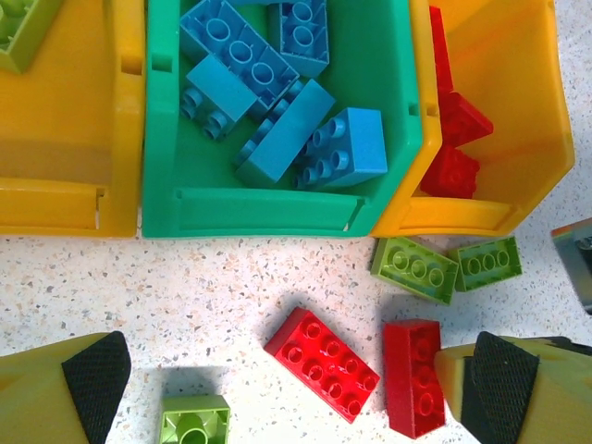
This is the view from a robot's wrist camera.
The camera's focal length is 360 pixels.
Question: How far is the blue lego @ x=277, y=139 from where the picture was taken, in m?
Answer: 0.188 metres

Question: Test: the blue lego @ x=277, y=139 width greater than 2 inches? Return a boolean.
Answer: False

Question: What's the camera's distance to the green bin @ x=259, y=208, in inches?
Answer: 6.8 inches

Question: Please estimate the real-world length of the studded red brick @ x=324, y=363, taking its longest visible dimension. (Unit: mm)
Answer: 66 millimetres

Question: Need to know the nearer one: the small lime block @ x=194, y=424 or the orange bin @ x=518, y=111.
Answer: The small lime block

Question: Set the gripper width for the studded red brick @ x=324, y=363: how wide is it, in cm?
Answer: 3.1 centimetres

